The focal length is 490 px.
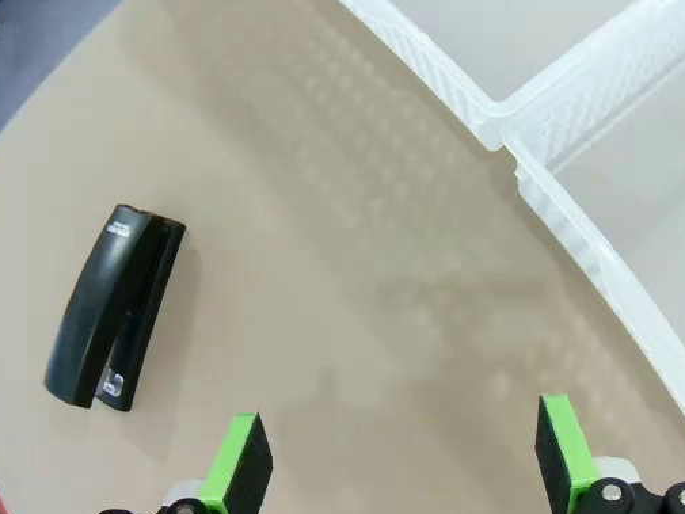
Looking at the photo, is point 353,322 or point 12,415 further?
point 12,415

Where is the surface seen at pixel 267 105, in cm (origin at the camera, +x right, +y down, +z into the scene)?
(-4.4, -9.0, 28.1)

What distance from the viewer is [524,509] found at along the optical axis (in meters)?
0.21

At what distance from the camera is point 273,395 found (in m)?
0.26

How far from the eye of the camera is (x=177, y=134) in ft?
0.96

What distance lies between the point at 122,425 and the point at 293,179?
7.30 inches

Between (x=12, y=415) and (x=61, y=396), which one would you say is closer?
(x=61, y=396)

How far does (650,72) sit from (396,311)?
188 millimetres

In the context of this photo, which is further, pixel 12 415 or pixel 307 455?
pixel 12 415

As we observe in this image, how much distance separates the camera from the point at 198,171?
28.6cm

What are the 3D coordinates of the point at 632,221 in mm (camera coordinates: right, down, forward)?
(147, -19, 219)

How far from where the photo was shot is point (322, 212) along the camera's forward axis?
0.861 feet

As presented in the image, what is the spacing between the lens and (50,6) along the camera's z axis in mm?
1715

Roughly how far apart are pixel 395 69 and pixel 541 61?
0.08 meters

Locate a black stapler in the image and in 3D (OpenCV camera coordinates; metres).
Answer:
(117, 307), at (-0.120, 0.026, 0.244)

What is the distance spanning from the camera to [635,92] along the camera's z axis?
0.22 m

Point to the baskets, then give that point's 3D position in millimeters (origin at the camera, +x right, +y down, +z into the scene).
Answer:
(502, 121), at (59, -51, 173)

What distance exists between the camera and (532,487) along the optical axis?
21.5cm

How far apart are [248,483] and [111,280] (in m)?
0.16
